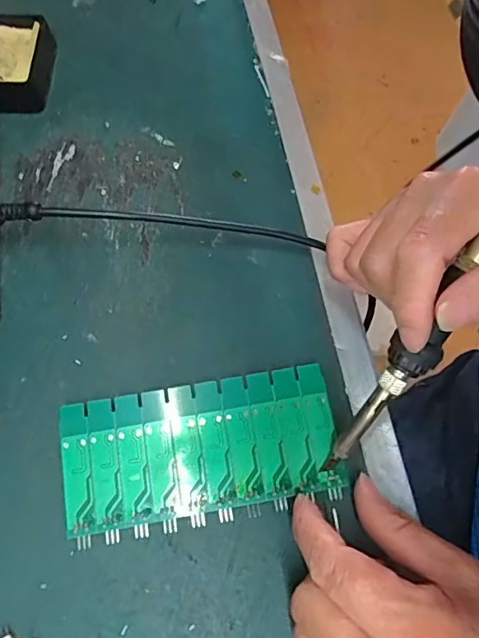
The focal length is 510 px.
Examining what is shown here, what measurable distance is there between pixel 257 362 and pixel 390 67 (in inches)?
55.60

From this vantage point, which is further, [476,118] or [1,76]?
[476,118]

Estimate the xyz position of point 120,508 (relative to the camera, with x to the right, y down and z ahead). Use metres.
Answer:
(-0.059, 0.093, 0.256)

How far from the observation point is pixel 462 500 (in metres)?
0.380

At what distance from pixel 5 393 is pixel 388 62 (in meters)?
1.487

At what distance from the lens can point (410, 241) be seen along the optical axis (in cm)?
21.3

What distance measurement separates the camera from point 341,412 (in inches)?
11.15

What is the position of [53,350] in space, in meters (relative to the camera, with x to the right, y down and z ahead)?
(-0.106, 0.018, 0.292)

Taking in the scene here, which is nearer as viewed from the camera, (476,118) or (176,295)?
(176,295)

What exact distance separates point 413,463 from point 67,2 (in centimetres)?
45.4

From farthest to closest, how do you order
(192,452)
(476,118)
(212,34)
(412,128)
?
1. (412,128)
2. (476,118)
3. (212,34)
4. (192,452)

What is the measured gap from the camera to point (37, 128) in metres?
0.350

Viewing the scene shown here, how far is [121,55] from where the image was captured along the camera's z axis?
0.381 meters

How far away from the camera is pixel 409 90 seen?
1436mm

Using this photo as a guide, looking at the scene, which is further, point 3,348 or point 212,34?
point 212,34

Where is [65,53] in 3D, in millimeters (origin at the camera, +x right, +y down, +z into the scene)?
(-131, -200, 374)

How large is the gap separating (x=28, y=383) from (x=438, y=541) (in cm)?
22.0

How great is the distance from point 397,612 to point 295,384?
0.112m

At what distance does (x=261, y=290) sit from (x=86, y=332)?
0.351ft

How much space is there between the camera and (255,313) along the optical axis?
31.0 cm

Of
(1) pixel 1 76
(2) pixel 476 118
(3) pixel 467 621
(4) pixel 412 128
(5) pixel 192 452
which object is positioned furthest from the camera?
(4) pixel 412 128

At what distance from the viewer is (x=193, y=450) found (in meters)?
0.266

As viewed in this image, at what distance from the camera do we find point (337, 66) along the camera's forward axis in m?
1.405
